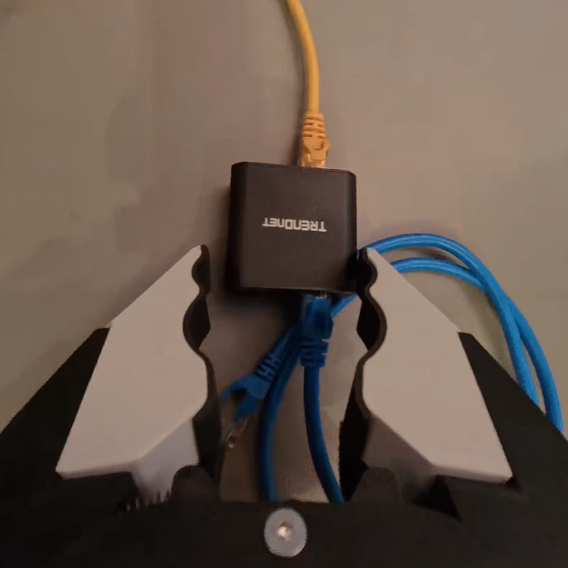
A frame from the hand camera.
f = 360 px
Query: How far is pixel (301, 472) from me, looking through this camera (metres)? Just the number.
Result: 0.158
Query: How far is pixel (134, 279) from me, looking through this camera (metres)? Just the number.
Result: 0.152
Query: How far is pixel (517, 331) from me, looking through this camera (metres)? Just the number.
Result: 0.172
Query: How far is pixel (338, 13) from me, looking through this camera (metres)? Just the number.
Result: 0.179
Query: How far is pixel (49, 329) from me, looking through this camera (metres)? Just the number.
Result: 0.144
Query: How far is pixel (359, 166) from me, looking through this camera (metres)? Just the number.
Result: 0.175
